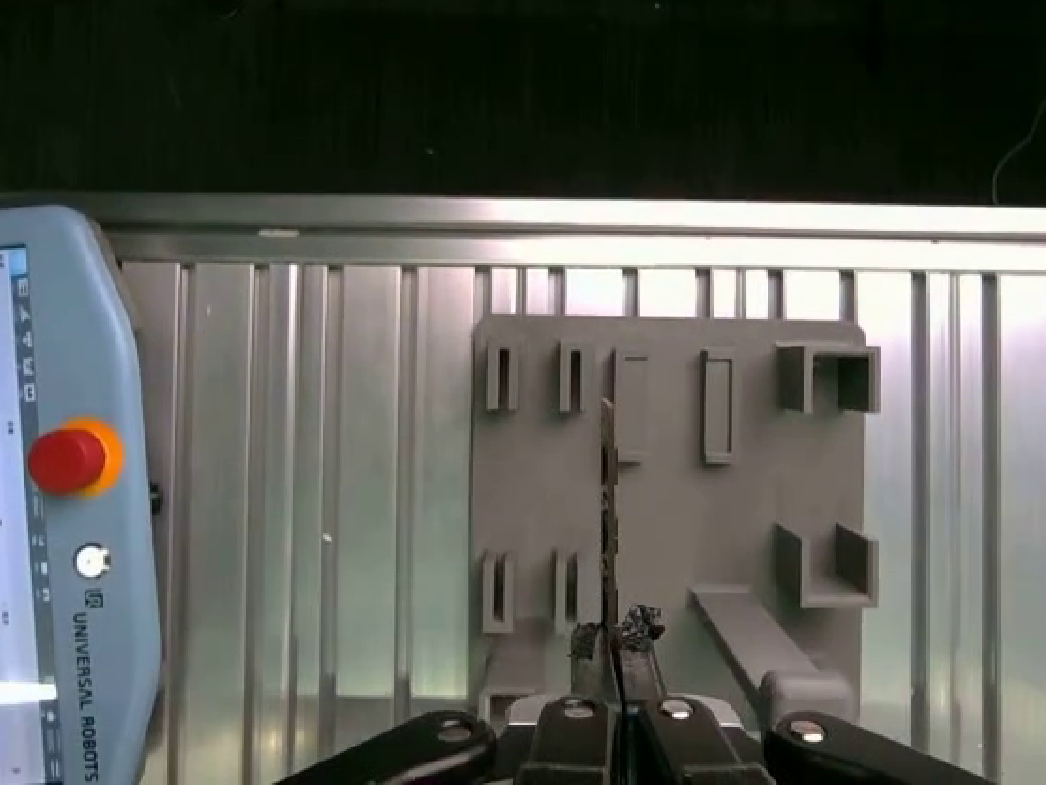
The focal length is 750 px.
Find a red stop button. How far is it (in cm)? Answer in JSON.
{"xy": [70, 457], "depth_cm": 33.2}
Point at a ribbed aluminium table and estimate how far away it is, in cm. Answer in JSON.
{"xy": [1033, 504], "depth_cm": 40.3}
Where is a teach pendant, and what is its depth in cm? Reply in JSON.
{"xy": [49, 504], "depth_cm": 35.2}
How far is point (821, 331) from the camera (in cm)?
39.8
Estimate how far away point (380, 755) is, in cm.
9.3
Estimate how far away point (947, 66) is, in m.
1.23
